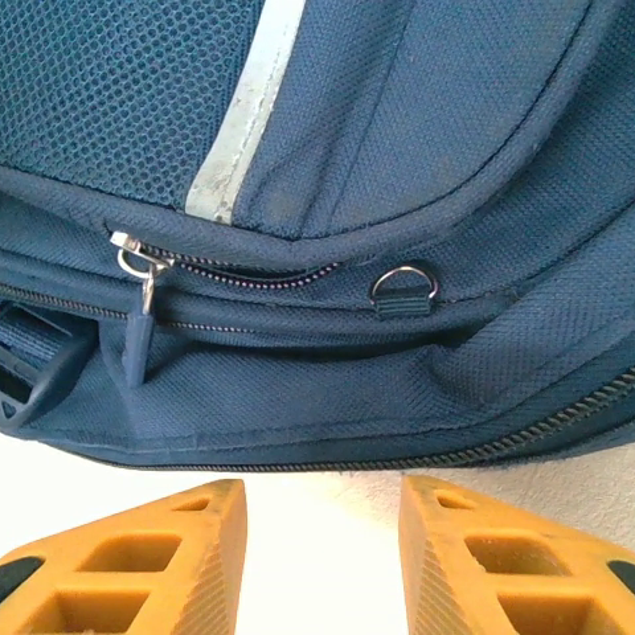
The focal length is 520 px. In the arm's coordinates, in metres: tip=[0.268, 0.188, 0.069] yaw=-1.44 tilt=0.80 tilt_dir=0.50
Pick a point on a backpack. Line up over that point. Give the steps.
Backpack: pixel (228, 234)
Spot straight below the gripper: (398, 495)
Gap right in the picture ~ -0.012 m
Gap up in the picture ~ 0.047 m
Picture right, in the arm's axes = (cos(yaw), sin(yaw)) = (cos(-1.44), sin(-1.44)) = (0.130, -0.991)
Picture up, in the arm's axes = (-sin(yaw), cos(yaw)) = (0.991, 0.130)
Move = gap right * picture right + gap up * picture up = -0.012 * (0.130, -0.991) + 0.047 * (0.991, 0.130) = (0.045, 0.018) m
Goal = tip + move = (0.268, 0.188) + (0.045, 0.018) = (0.313, 0.206) m
Length of the move = sqrt(0.045**2 + 0.018**2) = 0.048 m
Lined up before moving (within 0.02 m)? 0.048 >= 0.02, so no
